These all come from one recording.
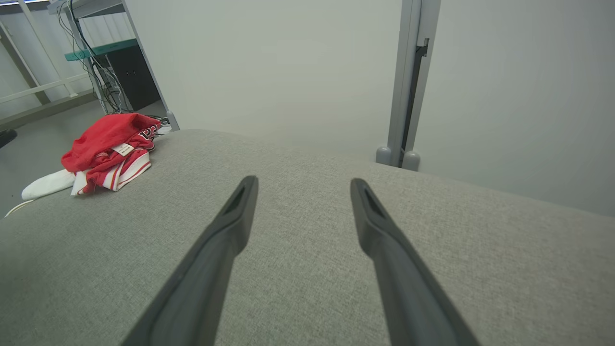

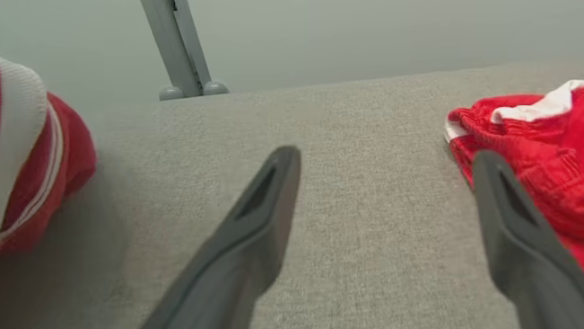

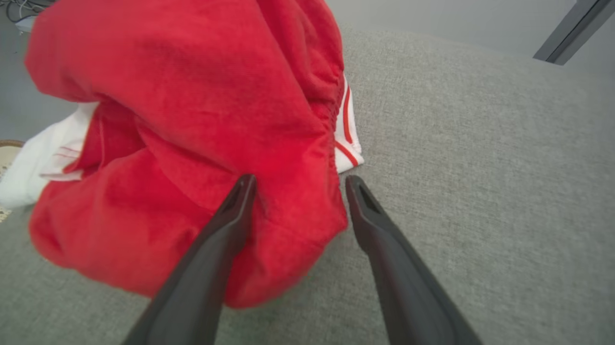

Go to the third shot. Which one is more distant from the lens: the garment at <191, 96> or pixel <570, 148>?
pixel <570, 148>
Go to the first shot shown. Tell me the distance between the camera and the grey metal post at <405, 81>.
0.518 meters
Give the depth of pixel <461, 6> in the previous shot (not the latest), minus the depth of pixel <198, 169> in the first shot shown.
0.241 meters
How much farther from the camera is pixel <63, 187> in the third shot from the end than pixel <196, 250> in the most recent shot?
0.323 meters
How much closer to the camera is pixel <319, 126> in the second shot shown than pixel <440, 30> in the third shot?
0.115 meters
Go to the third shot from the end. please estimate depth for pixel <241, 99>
0.805 meters
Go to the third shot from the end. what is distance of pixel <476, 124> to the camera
0.484 meters
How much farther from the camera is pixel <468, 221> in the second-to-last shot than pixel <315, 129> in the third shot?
0.146 meters
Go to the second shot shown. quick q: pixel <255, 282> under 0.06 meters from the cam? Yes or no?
no
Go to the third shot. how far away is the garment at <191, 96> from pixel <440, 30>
0.567 meters
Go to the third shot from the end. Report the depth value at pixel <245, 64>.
0.714 meters
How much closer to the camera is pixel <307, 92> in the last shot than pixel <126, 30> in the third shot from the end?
2.143 meters
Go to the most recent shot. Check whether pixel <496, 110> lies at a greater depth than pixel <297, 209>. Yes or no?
yes
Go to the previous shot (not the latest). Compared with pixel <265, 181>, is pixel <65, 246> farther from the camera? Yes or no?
yes
